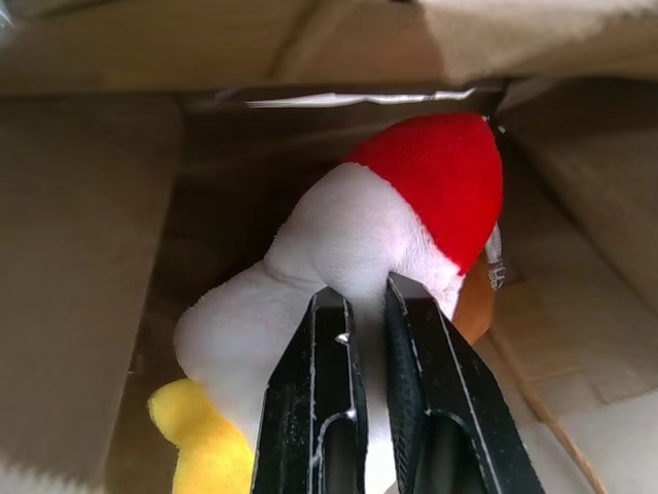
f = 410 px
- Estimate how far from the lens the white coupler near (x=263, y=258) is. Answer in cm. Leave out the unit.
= not in frame
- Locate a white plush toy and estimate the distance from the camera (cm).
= (x=339, y=242), 9.6 cm
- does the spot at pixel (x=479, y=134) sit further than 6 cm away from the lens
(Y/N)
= Y
